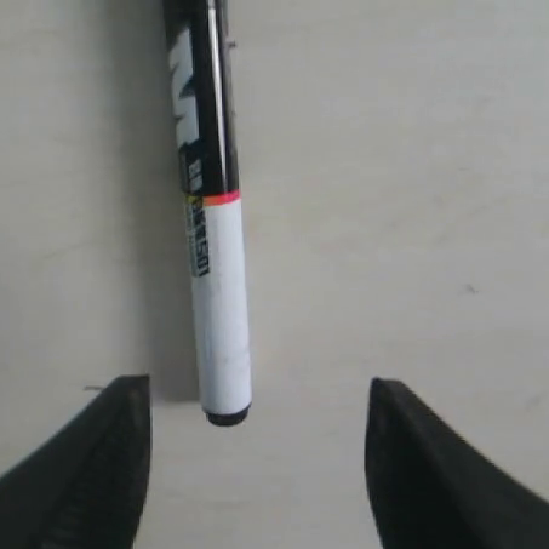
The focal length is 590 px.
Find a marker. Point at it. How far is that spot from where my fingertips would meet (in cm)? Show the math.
Where the fingertips would meet: at (267, 423), depth ≈ 12.0 cm
Marker: at (221, 314), depth ≈ 15.8 cm
Ahead = object depth - fingertip depth = 15.8 - 12.0 = 3.8 cm
Right of the fingertips ≈ -1.2 cm
Down from the fingertips ≈ -1.8 cm
Straight-line distance = √(ahead² + right² + down²) = √(3.8² + (-1.2)² + (-1.8)²) = 4.4 cm
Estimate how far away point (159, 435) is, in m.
0.187
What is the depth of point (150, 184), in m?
0.157
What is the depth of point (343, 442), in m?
0.197
